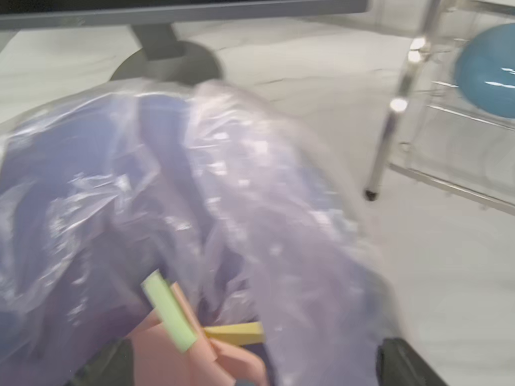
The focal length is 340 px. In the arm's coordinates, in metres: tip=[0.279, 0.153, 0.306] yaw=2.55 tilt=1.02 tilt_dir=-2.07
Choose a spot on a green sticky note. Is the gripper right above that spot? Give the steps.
Green sticky note: pixel (168, 311)
Where the gripper would land: (299, 377)
Error right in the image: about -0.113 m
Error up in the image: about 0.047 m
Image right, in the arm's axes = (cos(yaw), sin(yaw)) = (cos(2.55), sin(2.55)) = (-0.830, 0.558)
Image up, in the arm's axes = (-sin(yaw), cos(yaw)) = (-0.558, -0.830)
Move = error right * image right + error up * image up = -0.113 * (-0.830, 0.558) + 0.047 * (-0.558, -0.830) = (0.068, -0.102) m
Goal = tip + move = (0.279, 0.153) + (0.068, -0.102) = (0.347, 0.051) m
Length of the move = sqrt(0.068^2 + (-0.102)^2) = 0.123 m
Lined up (within 0.02 m)? 0.123 >= 0.02, so no
